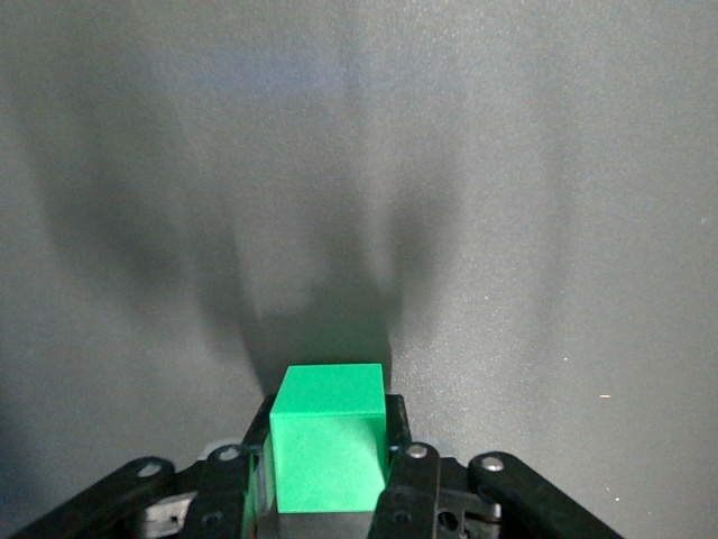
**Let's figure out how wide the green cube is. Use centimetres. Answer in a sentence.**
The real-world width of the green cube is close to 3.4 centimetres.

